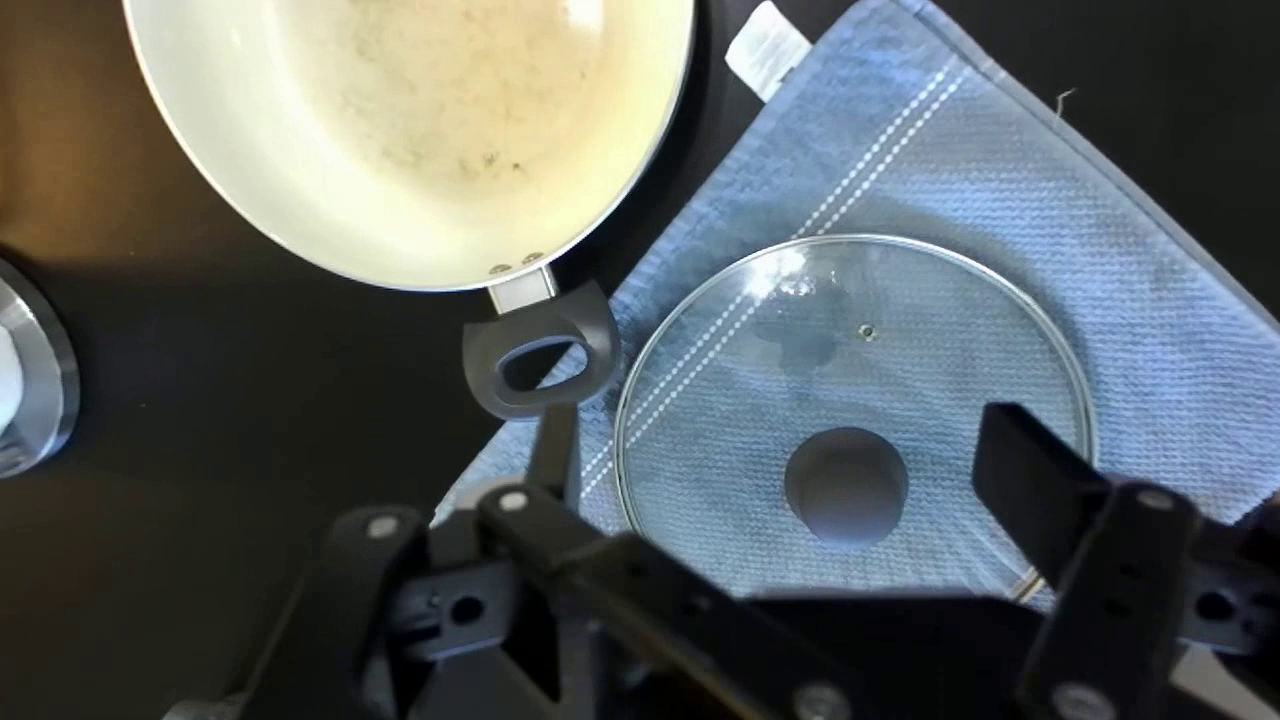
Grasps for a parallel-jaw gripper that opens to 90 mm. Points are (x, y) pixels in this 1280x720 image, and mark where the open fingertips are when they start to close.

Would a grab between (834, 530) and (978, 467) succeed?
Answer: No

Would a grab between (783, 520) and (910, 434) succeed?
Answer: Yes

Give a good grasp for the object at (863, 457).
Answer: [[765, 489], [924, 459]]

